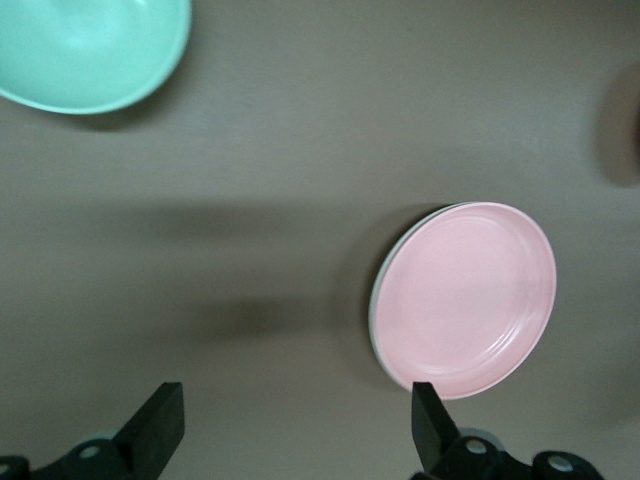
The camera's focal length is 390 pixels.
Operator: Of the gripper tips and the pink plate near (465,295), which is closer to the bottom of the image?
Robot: the gripper tips
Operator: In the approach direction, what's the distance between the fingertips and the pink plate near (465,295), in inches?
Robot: 8.9 in
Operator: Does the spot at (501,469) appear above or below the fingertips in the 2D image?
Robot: below
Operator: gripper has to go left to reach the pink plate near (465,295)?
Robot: no
